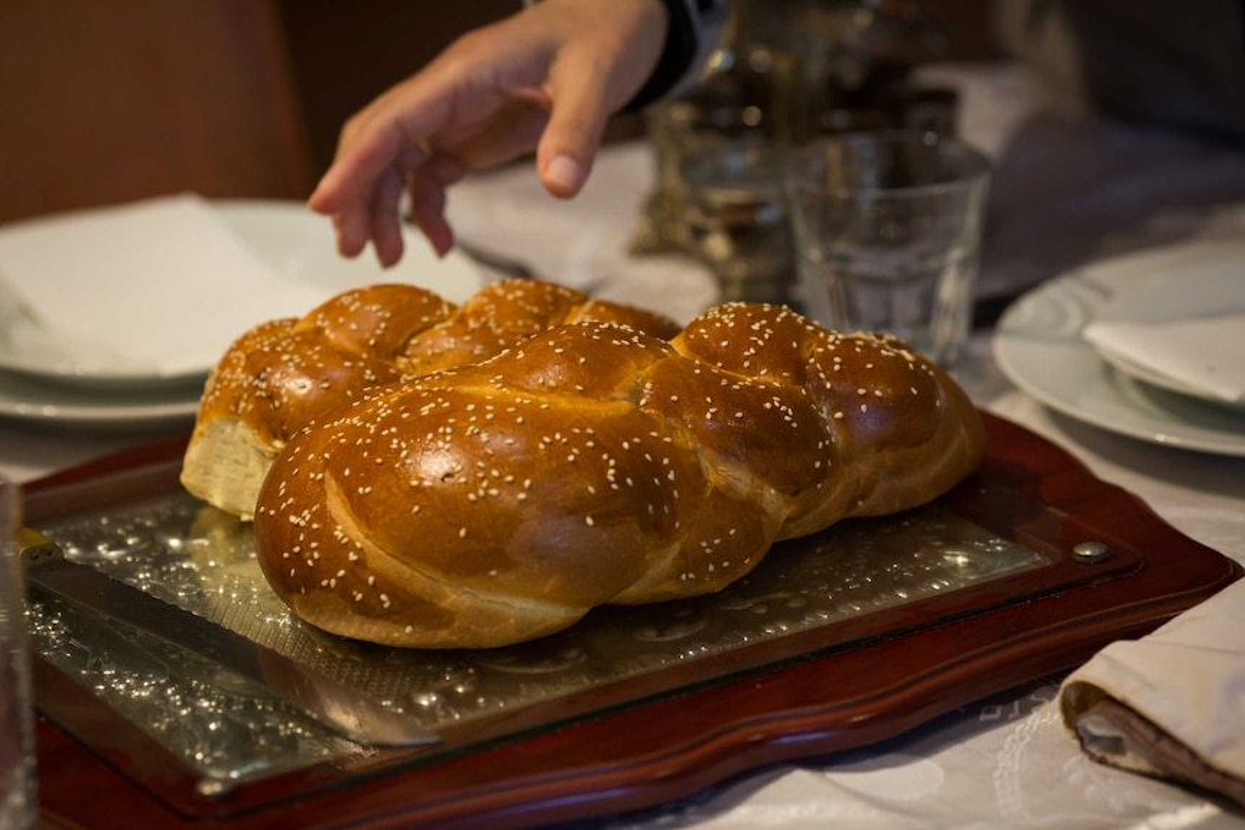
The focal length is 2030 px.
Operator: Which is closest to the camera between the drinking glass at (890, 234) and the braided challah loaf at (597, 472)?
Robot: braided challah loaf
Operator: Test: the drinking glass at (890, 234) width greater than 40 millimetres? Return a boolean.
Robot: true
